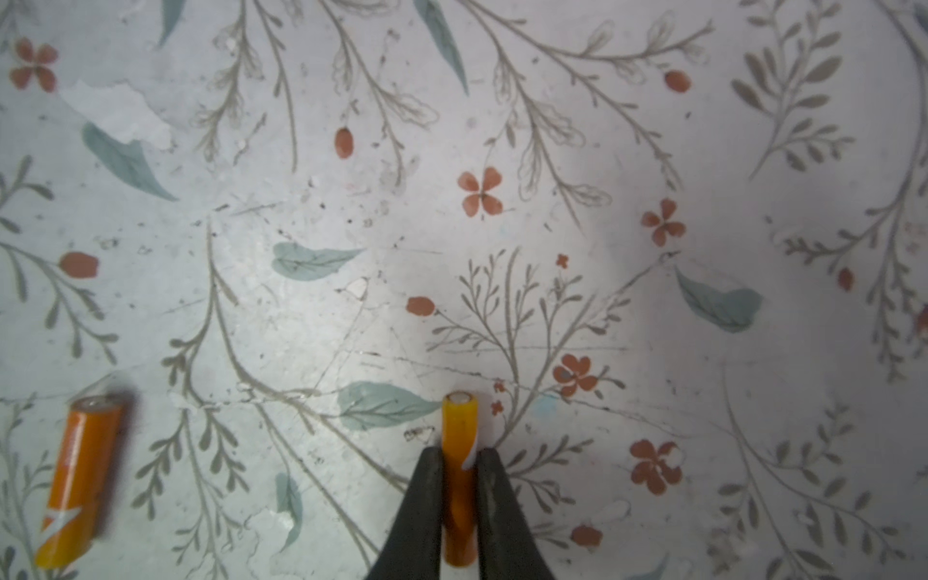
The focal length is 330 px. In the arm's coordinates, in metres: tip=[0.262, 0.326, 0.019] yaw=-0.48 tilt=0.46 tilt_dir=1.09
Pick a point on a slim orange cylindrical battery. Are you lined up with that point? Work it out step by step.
Slim orange cylindrical battery: pixel (88, 440)
Where the gripper would land: (456, 467)
Gap right in the picture ≈ -0.101 m
Gap up in the picture ≈ 0.010 m
Picture right, in the arm's axes = (cos(yaw), sin(yaw)) = (cos(-0.48), sin(-0.48)) = (0.887, -0.462)
Picture up, in the arm's axes = (-sin(yaw), cos(yaw)) = (0.462, 0.887)
Move = gap right * picture right + gap up * picture up = -0.101 * (0.887, -0.462) + 0.010 * (0.462, 0.887) = (-0.085, 0.056) m
New position = tip + move = (0.262, 0.326) + (-0.085, 0.056) = (0.177, 0.382) m
Distance to move = sqrt((-0.085)^2 + 0.056^2) = 0.102 m
Lined up (within 0.02 m)? 0.102 >= 0.02, so no
